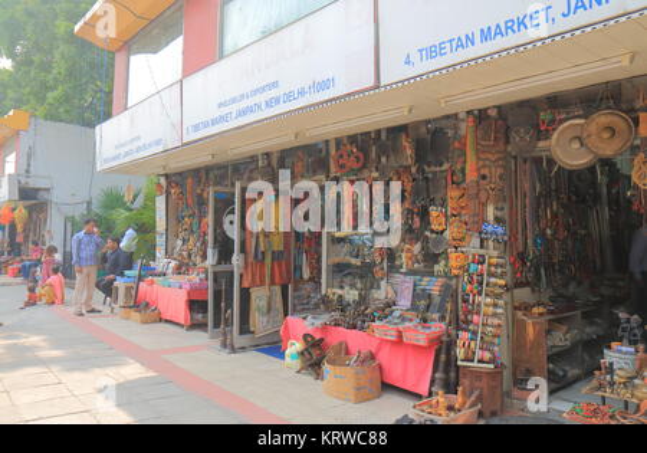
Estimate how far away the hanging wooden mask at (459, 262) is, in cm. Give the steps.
Endpoints: (458, 252), (458, 275)
Real size: about 24.6 cm
Size in the image = 275 - 252 = 23 px
Focal length: about 480 px
Distance = focal length * real size / size in the image = 480 * 24.6 / 23 = 513.4 cm
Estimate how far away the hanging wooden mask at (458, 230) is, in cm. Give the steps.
Endpoints: (457, 216), (457, 247)
Real size: about 32.4 cm
Size in the image = 247 - 216 = 31 px
Distance = focal length * real size / size in the image = 480 * 32.4 / 31 = 501.7 cm
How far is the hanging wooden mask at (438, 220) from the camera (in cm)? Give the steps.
Endpoints: (437, 206), (438, 232)
Real size: about 29.7 cm
Size in the image = sqrt((438 - 437)^2 + (232 - 206)^2) = 26 px
Distance = focal length * real size / size in the image = 480 * 29.7 / 26 = 548.3 cm
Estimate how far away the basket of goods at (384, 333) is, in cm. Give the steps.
Endpoints: (371, 329), (402, 335)
Real size: about 32.5 cm
Size in the image = sqrt((402 - 371)^2 + (335 - 329)^2) = 32 px
Distance = focal length * real size / size in the image = 480 * 32.5 / 32 = 487.5 cm
